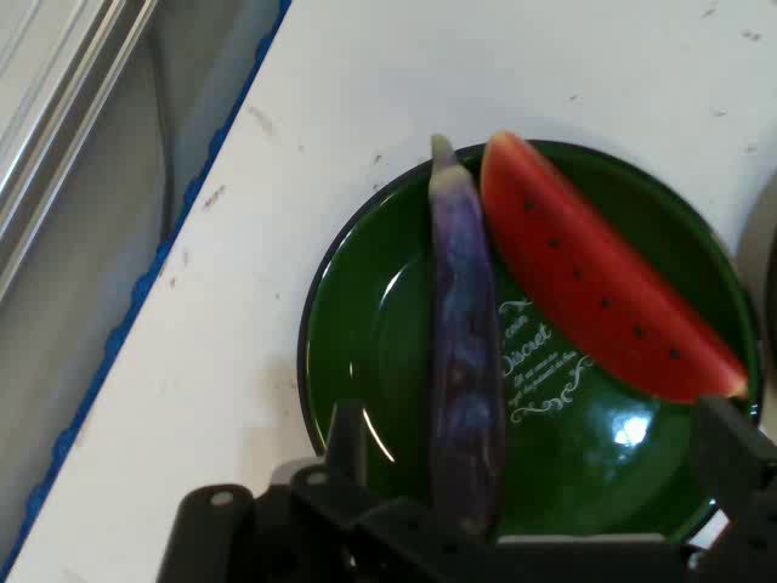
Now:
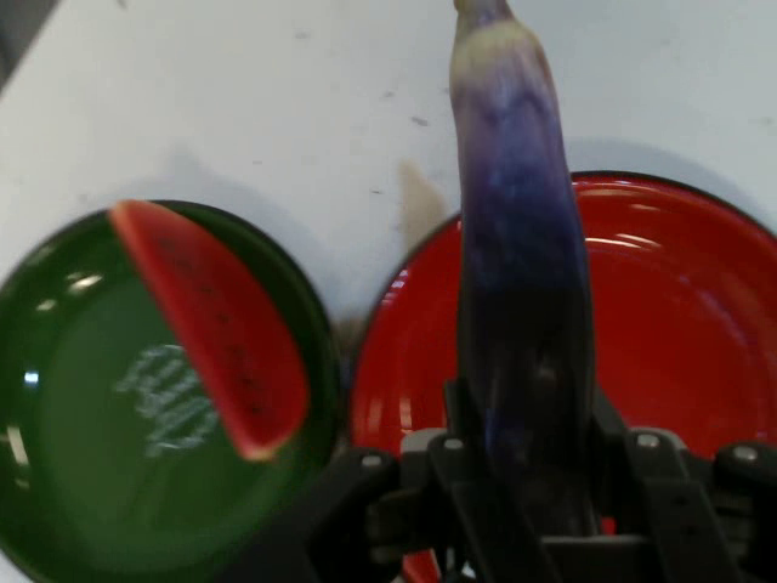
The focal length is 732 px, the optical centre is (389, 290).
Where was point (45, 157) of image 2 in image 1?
[333, 122]
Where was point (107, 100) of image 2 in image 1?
[392, 57]
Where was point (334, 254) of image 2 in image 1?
[679, 190]
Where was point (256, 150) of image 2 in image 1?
[569, 91]
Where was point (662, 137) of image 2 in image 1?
out of view
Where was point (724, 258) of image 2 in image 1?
out of view
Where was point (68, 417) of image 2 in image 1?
[410, 389]
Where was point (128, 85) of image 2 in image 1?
[413, 40]
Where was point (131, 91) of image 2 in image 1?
[418, 46]
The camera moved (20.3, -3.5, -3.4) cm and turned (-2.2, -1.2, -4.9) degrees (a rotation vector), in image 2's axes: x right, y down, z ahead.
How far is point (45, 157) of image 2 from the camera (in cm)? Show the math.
Same point in image 1: (333, 122)
Lens distortion: small
With the camera's turn undone = (333, 122) rotated by (2.2, 1.2, 4.9) degrees = (364, 89)
Parallax in x = 364 − 45 = 319 px
Pixels from centre = 364 − 389 = -25 px
Depth = (focal length × move right − pixels from centre × move ahead) ÷ parallax = (732 × 20.3 − (-25) × (-3.4)) ÷ 319 = (14859.6 − 85) ÷ 319 = 14774.6 ÷ 319 = 46.3 cm
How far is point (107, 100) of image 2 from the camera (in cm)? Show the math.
Same point in image 1: (392, 57)
Lens distortion: small
With the camera's turn undone = (392, 57) rotated by (2.2, 1.2, 4.9) degrees = (429, 27)
Parallax in x = 429 − 107 = 322 px
Pixels from centre = 429 − 389 = 40 px
Depth = (focal length × move right − pixels from centre × move ahead) ÷ parallax = (732 × 20.3 − 40 × (-3.4)) ÷ 322 = (14859.6 − (-136)) ÷ 322 = 14995.6 ÷ 322 = 46.6 cm
